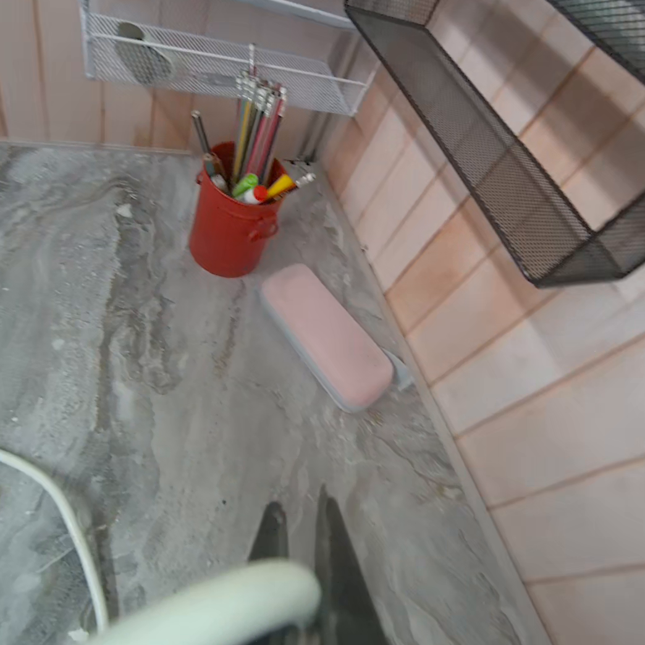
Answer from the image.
The side-to-side move that centers the gripper on the pink case at (338, 349) is 3.3 centimetres to the right.
The left-right offset of the red pencil bucket at (235, 228) with respect to the end effector is 7.6 centimetres to the left.
